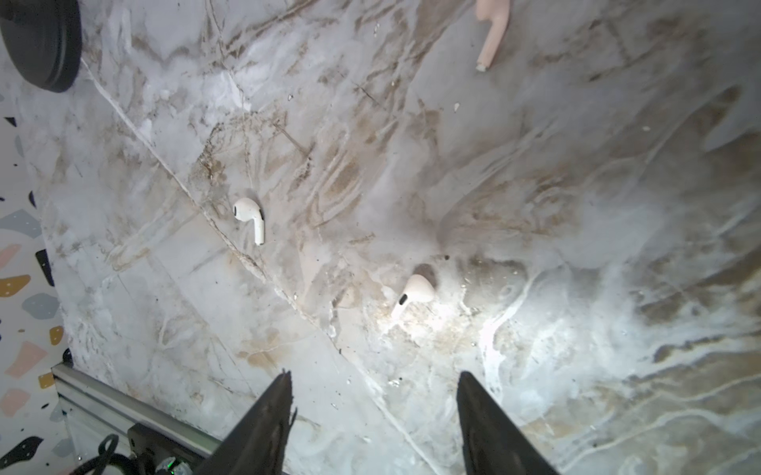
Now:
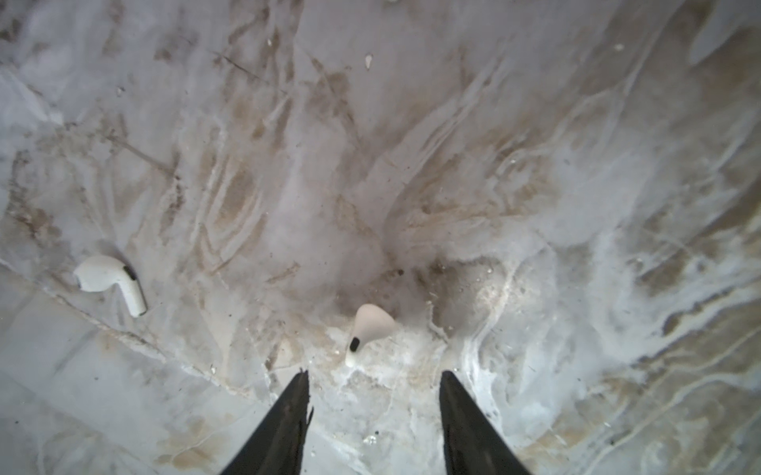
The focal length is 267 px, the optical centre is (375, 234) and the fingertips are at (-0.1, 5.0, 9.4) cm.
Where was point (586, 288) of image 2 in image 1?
[591, 305]
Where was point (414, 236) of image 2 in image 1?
[462, 234]
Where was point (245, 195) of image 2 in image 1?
[350, 179]
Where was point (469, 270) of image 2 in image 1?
[499, 268]
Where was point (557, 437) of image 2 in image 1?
[546, 426]
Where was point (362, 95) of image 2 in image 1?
[447, 128]
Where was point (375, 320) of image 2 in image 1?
[421, 289]
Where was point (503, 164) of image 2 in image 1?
[540, 195]
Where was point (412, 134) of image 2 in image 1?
[476, 161]
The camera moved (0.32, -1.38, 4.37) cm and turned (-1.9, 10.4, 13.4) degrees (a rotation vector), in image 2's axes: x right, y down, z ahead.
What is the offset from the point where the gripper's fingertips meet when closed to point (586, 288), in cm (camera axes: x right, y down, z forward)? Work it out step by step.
In image 1: (591, 305)
Lens distortion: small
Corrected for the turn = (591, 305) rotated by (1.9, -10.4, -13.4) degrees = (528, 248)
Parallax in x = 528 − 586 = -58 px
Pixels from centre = 528 − 375 = 153 px
Depth = (focal length × move right − pixels from centre × move ahead) / parallax = (267 × 0.32 − 153 × 4.37) / (-58) = (85.44 − 668.61) / (-58) = -583.17 / (-58) = 10.1 cm
Right of the camera = (x − centre x) × depth / focal length = (586 − 375) × 10.1 / 267 = 8.0 cm
Down from the camera = (y − centre y) × depth / focal length = (288 − 234) × 10.1 / 267 = 2.0 cm
From the fingertips = (right, down, depth) − fingertips = (8.0, 2.0, 10.1) − (-0.1, 5.0, 9.4) = (8.1, -3.0, 0.7) cm
Between the fingers? no
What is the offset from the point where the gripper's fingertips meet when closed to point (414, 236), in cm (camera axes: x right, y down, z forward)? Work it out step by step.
In image 1: (462, 234)
Lens distortion: small
Corrected for the turn = (462, 234) rotated by (1.9, -10.4, -13.4) degrees = (408, 211)
Parallax in y = 211 − 236 = -25 px
Pixels from centre = 211 − 234 = -23 px
Depth = (focal length × move down − pixels from centre × move ahead) / parallax = (267 × (-1.38) − (-23) × 4.37) / (-25) = (-368.46 − (-100.51)) / (-25) = -267.95 / (-25) = 10.7 cm
Right of the camera = (x − centre x) × depth / focal length = (414 − 375) × 10.7 / 267 = 1.6 cm
Down from the camera = (y − centre y) × depth / focal length = (236 − 234) × 10.7 / 267 = 0.1 cm
From the fingertips = (right, down, depth) − fingertips = (1.6, 0.1, 10.7) − (-0.1, 5.0, 9.4) = (1.7, -4.9, 1.3) cm
Between the fingers? no
